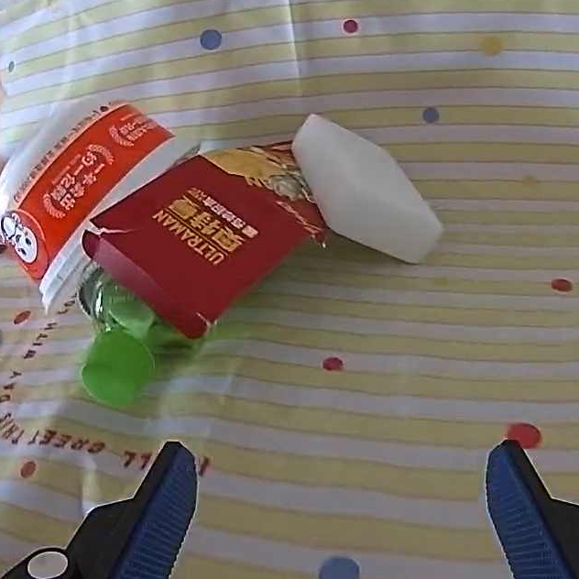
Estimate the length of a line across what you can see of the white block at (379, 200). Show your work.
Physical size ≈ 10.4 cm
Endpoints: (293, 155), (441, 234)
Size in pixels = √((441 − 293)² + (234 − 155)²) = 168 px
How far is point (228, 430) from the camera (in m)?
0.247
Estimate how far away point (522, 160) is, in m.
0.378
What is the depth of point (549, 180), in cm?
37.7
